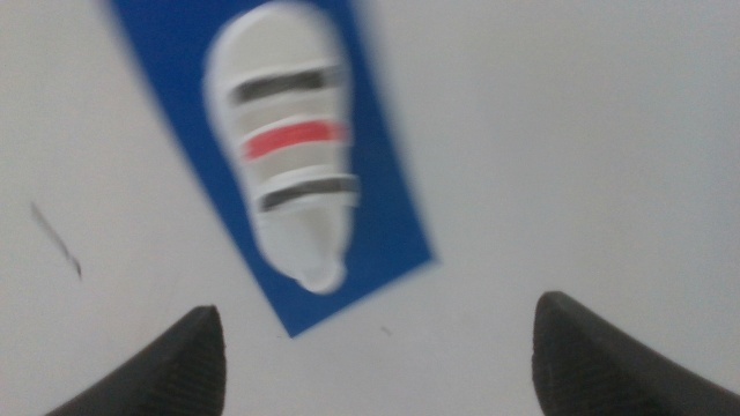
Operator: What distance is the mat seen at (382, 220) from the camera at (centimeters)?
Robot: From the viewpoint of this photo, the mat seen at (382, 220) is 29.0 cm away.
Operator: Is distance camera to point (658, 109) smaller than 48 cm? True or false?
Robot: True
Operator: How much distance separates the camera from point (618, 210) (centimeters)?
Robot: Point (618, 210) is at a depth of 34.6 cm.
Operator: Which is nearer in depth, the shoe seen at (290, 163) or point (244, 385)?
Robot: Comparing the shoe seen at (290, 163) and point (244, 385), the smaller distance from the camera belongs to the shoe seen at (290, 163).
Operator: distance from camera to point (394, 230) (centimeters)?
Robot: From the viewpoint of this photo, point (394, 230) is 29.5 cm away.
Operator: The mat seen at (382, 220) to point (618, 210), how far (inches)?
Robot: Straight-line distance, the mat seen at (382, 220) to point (618, 210): 6.5 in.
